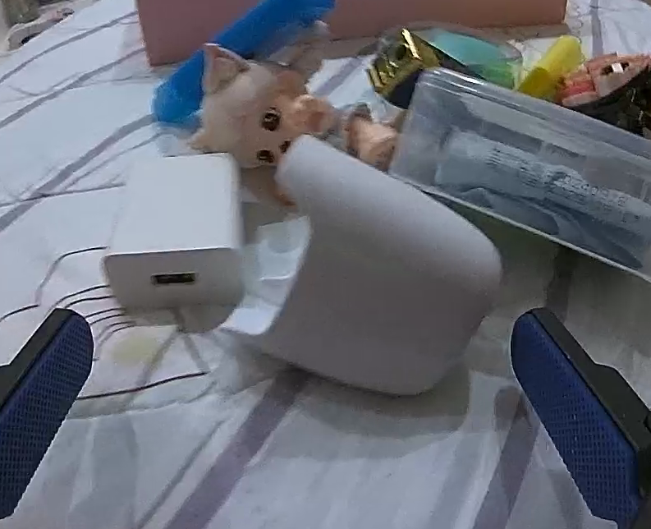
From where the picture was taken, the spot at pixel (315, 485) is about 108 mm away.
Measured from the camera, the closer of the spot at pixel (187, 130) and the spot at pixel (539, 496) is the spot at pixel (539, 496).
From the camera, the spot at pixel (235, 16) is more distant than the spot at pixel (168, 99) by 47 mm.
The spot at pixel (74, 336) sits 102 mm from the camera.
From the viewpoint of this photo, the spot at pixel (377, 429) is 117 mm away.
